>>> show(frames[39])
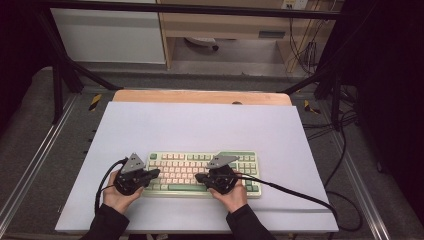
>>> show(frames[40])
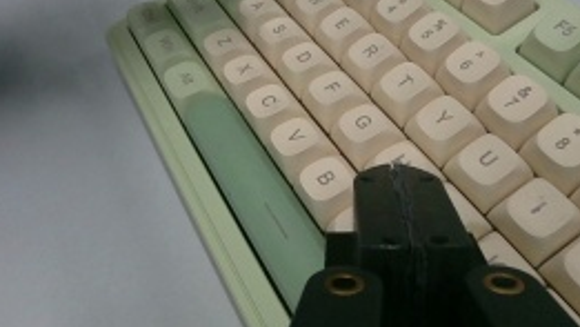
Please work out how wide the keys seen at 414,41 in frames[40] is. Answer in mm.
18
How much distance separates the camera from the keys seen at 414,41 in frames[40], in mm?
156
